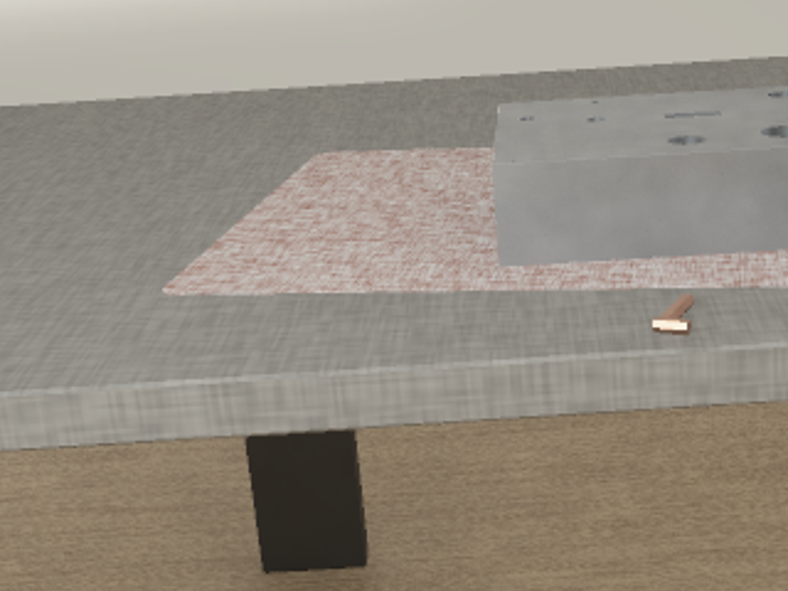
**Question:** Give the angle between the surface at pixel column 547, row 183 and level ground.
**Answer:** 90 deg

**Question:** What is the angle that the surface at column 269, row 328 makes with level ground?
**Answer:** 0 deg

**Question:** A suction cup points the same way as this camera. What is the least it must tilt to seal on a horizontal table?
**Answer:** 72 deg

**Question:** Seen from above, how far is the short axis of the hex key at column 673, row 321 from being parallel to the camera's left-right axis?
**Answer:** 31 deg

